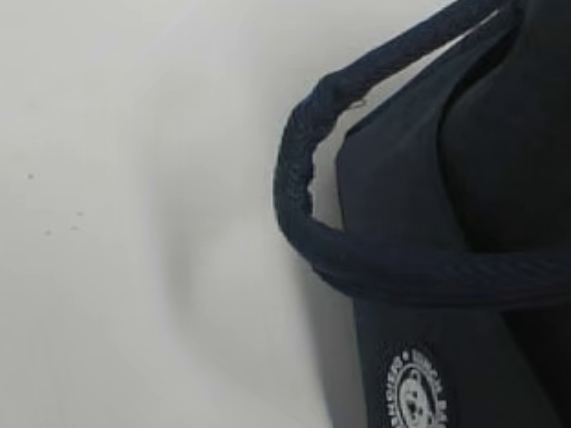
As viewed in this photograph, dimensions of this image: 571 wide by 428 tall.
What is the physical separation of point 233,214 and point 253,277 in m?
0.029

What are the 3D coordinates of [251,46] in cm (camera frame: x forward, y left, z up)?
(41.5, 1.6, 7.8)

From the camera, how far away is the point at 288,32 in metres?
0.423

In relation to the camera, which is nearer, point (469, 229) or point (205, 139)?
point (469, 229)

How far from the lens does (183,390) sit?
336 millimetres

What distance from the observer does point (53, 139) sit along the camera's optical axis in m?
0.374

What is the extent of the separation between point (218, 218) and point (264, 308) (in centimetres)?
4.3

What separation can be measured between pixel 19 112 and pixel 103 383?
0.395 ft

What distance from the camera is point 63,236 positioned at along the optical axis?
356mm

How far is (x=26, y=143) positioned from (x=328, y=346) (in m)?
0.148

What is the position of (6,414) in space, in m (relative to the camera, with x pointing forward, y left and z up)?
(0.323, 0.097, -0.070)

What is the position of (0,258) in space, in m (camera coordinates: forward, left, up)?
(0.348, 0.108, -0.017)

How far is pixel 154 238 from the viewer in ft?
1.186

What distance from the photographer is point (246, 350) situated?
34.6 cm

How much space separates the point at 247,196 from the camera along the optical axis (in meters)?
0.377

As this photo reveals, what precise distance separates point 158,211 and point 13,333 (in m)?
0.072

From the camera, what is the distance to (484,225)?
266mm

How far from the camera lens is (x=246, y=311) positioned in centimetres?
35.3

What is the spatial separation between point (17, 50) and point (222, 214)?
0.115m

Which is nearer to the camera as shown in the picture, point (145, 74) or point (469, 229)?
point (469, 229)
